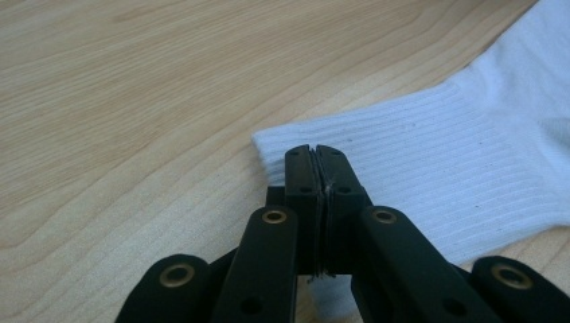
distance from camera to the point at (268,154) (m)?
approximately 0.113 m
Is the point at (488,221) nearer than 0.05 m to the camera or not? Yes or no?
no
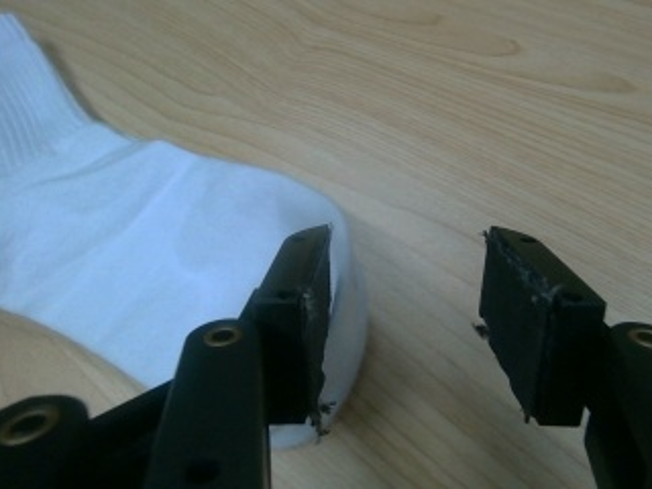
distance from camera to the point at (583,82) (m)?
approximately 0.178 m
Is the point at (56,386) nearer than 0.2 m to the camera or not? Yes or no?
yes
